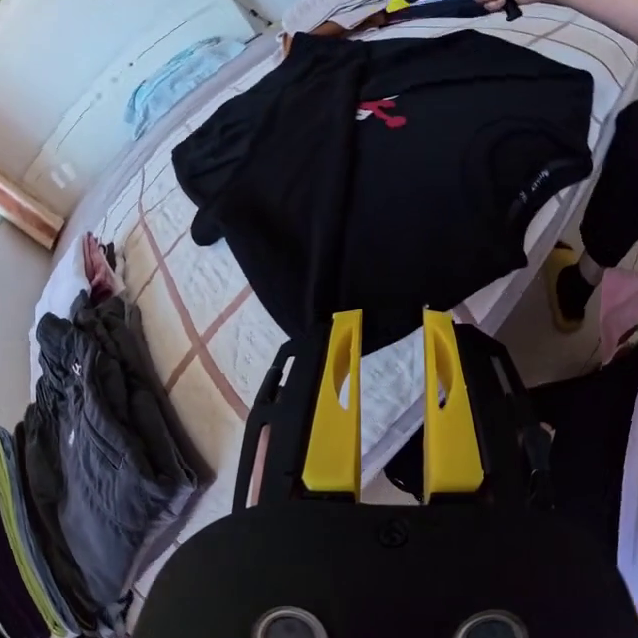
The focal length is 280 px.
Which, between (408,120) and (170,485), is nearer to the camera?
(170,485)

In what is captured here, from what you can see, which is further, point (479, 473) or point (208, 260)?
point (208, 260)

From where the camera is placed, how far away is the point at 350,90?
11.79 inches

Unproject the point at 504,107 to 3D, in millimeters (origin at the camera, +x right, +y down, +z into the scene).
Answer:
(186, -234, 205)

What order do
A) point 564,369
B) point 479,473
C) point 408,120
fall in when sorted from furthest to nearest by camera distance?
point 564,369 → point 408,120 → point 479,473

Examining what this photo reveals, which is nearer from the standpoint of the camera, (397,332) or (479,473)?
(479,473)

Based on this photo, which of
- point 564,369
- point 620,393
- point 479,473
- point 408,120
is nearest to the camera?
point 479,473

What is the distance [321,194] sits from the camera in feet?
0.81

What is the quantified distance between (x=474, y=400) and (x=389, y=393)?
0.451ft

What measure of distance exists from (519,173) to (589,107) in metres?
0.21

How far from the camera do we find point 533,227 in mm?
204

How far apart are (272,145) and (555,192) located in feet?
1.13

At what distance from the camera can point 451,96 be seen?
0.777ft

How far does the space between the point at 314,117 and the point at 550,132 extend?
28.6 cm

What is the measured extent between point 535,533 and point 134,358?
1.071ft

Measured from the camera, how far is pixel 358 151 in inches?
10.15

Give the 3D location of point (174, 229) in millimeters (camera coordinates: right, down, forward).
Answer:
(-222, -131, 389)

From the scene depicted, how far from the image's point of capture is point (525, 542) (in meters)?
0.03

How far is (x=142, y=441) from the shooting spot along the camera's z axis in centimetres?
18.9

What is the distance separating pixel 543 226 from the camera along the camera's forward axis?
0.20 meters

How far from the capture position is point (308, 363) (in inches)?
3.77

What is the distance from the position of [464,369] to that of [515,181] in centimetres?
21.6

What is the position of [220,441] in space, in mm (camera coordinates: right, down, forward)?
(-87, 102, 222)
